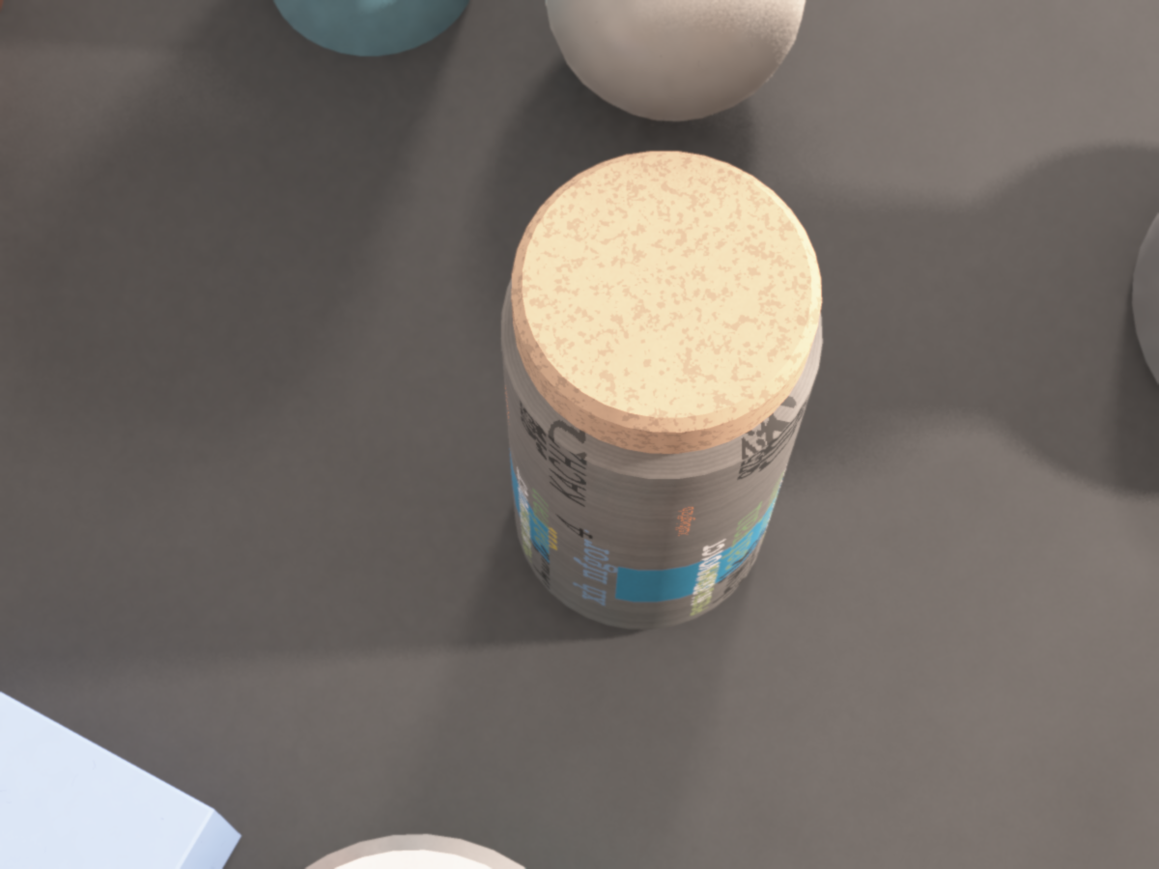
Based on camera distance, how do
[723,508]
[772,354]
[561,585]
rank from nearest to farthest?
[772,354] → [723,508] → [561,585]

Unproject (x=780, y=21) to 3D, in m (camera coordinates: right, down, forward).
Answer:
(0.050, -0.102, 0.467)

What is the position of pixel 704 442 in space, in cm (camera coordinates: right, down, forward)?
(2.3, 0.1, 34.3)

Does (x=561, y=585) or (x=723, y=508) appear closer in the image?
(x=723, y=508)

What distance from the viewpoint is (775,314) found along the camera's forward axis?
34.2cm

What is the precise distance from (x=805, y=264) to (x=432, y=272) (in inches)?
6.61

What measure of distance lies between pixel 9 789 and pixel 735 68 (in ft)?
0.788

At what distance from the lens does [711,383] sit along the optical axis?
0.337m

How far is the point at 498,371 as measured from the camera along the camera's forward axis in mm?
483

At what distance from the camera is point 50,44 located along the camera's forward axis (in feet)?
1.694

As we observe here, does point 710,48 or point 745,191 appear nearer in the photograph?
point 745,191

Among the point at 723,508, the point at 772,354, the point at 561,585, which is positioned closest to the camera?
the point at 772,354

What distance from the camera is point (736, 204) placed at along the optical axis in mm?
350

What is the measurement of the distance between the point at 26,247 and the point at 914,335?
0.233 m

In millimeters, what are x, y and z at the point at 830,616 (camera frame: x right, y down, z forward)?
(61, 44, 460)

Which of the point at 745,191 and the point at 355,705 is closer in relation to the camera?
the point at 745,191

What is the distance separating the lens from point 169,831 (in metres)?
0.404

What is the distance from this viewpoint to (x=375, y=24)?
0.497 m

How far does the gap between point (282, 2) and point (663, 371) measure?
0.710ft

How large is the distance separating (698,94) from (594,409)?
6.25 inches

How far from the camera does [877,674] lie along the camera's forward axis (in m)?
0.455

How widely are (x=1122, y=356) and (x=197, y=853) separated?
260 millimetres

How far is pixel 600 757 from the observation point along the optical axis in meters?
0.448
